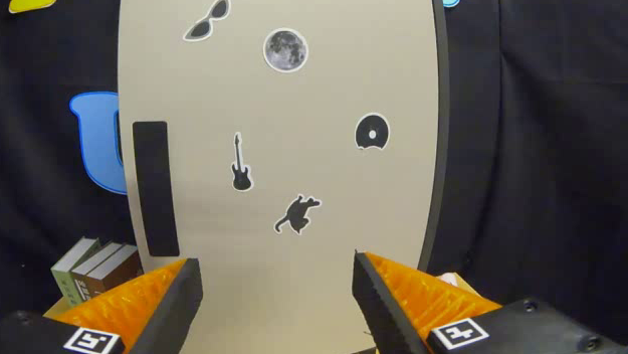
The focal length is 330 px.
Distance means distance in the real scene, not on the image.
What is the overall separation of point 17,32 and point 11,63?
0.098 m

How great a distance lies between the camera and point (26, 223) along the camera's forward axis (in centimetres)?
67.2

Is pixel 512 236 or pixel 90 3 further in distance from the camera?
pixel 512 236

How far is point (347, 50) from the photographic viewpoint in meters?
0.292

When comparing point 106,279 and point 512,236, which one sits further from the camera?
point 512,236

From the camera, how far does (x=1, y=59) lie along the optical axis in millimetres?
504

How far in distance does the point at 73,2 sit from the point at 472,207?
1.532 metres

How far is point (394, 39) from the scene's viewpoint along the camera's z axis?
307 mm

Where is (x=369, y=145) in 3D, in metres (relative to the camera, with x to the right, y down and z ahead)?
(0.056, -0.035, 0.329)

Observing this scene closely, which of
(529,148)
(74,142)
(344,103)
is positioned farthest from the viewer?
(529,148)

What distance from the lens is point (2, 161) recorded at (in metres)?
0.578

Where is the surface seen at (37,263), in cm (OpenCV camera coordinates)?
(-81.2, 36.1, 71.5)

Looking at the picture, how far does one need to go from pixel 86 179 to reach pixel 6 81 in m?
0.380

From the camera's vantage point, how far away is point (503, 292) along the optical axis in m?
1.155

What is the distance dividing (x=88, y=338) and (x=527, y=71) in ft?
4.291

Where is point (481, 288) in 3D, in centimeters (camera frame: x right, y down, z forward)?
(75.1, 59.7, 126.6)

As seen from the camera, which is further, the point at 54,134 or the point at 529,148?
the point at 529,148

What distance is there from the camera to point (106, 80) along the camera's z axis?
0.639 metres

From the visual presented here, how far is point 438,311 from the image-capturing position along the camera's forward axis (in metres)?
0.103

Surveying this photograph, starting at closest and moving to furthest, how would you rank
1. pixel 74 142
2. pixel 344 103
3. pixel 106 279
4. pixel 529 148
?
pixel 344 103, pixel 106 279, pixel 74 142, pixel 529 148

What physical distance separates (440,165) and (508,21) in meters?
1.057

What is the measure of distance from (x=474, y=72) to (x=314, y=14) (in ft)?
3.214

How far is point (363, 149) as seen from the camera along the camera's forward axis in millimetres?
328
